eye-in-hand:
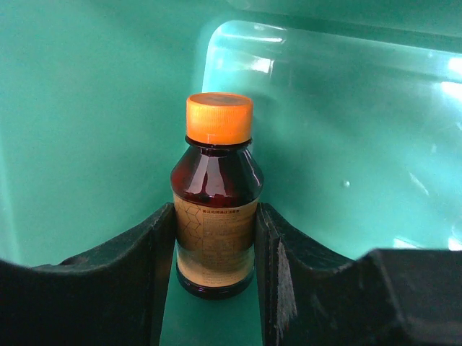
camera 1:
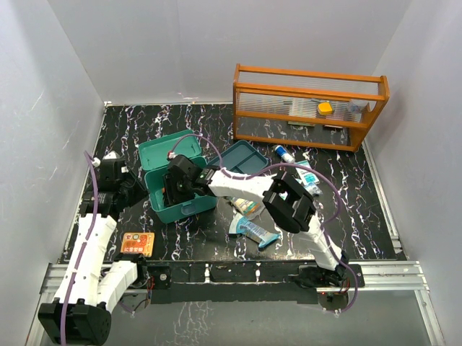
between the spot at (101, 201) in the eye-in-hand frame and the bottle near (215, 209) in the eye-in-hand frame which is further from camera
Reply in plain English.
The more distant is the spot at (101, 201) in the eye-in-hand frame.
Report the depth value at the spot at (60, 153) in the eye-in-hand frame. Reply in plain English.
It's about 11.5 centimetres away.
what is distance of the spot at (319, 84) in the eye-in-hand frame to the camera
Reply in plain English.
The spot at (319, 84) in the eye-in-hand frame sits about 14.7 centimetres away.
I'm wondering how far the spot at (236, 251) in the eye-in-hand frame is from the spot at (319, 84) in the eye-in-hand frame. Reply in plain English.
Around 9.5 centimetres, point to point.
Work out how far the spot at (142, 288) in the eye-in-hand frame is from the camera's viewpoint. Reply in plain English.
Estimated at 8.5 centimetres.
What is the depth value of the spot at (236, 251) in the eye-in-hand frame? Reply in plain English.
I'd estimate 13.0 centimetres.
